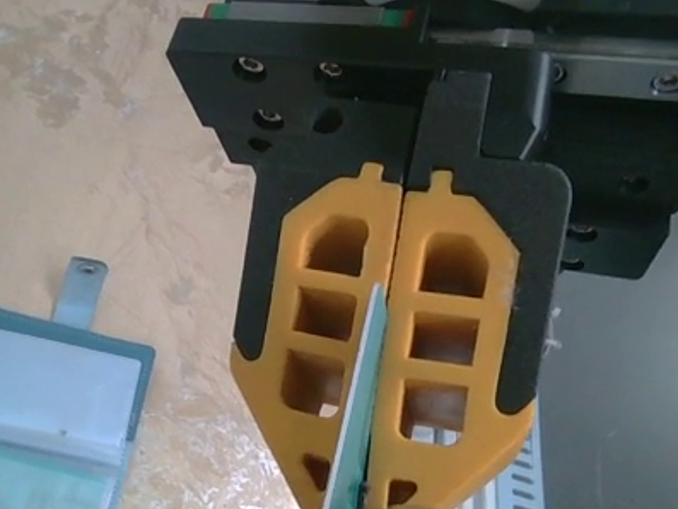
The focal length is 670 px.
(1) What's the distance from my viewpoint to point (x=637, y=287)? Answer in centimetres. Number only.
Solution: 64.9
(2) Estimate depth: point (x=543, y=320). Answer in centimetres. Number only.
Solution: 10.7
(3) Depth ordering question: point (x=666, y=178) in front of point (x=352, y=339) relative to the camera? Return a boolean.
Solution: False
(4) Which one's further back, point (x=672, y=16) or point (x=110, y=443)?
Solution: point (x=110, y=443)
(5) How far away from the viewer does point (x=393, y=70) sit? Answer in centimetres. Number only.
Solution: 11.9
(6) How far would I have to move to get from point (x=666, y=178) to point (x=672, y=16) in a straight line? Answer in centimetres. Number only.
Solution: 3.3
